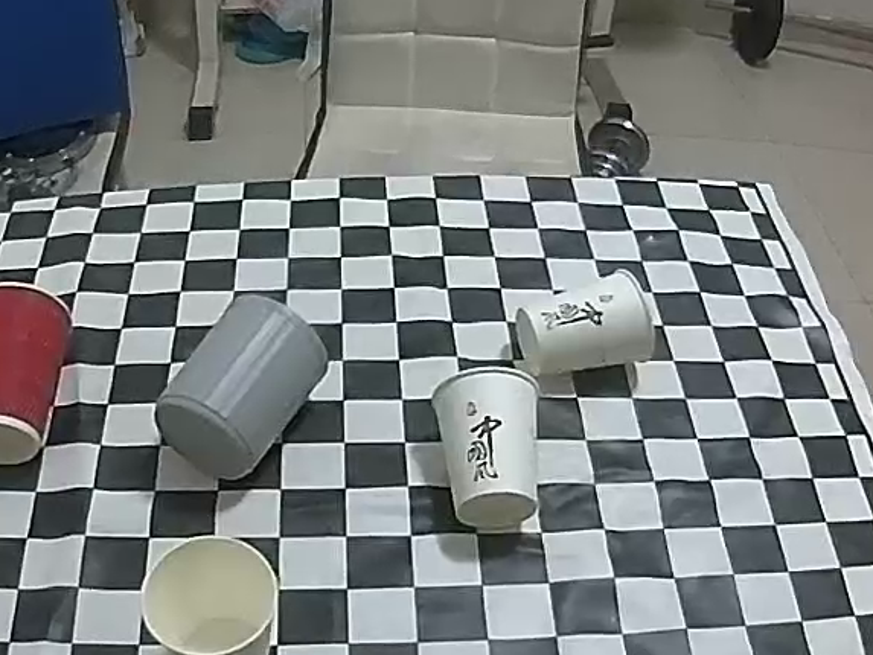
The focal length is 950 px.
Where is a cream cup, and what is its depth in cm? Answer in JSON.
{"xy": [206, 619], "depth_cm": 50.5}
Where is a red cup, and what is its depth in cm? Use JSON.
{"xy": [5, 375], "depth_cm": 62.5}
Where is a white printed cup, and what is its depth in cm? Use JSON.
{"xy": [488, 444], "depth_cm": 60.4}
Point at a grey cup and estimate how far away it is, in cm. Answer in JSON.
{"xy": [241, 387], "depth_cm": 61.1}
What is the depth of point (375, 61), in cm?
139.8
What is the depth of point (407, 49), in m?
1.383
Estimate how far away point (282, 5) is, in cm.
223.9
